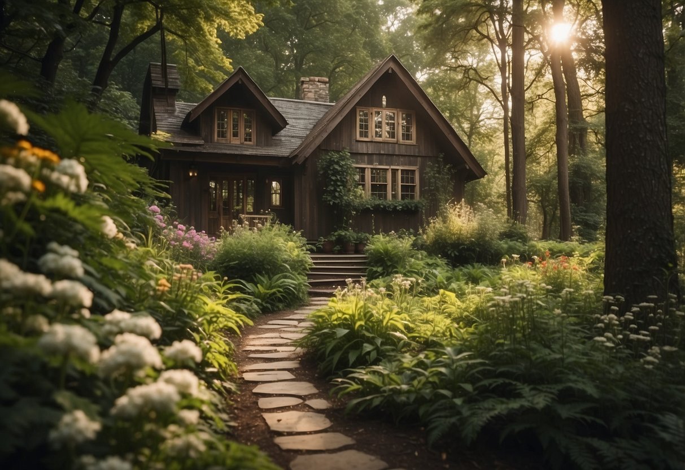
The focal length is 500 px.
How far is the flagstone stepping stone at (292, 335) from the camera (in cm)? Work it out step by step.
Edge pixels: (279, 335), (305, 335)
Real span ~ 32.7 cm
Apparent span = 305 - 279 = 26 px
Distance = focal length * real span / apparent span = 500 * 32.7 / 26 = 628.8 cm
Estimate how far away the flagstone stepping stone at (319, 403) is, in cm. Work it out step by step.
Edge pixels: (305, 404), (331, 404)
Real span ~ 20.4 cm
Apparent span = 331 - 305 = 26 px
Distance = focal length * real span / apparent span = 500 * 20.4 / 26 = 392.3 cm
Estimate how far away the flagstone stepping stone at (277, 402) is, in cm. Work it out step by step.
Edge pixels: (257, 403), (303, 400)
Real span ~ 36.8 cm
Apparent span = sqrt((303 - 257)**2 + (403 - 400)**2) = 46 px
Distance = focal length * real span / apparent span = 500 * 36.8 / 46 = 400.0 cm
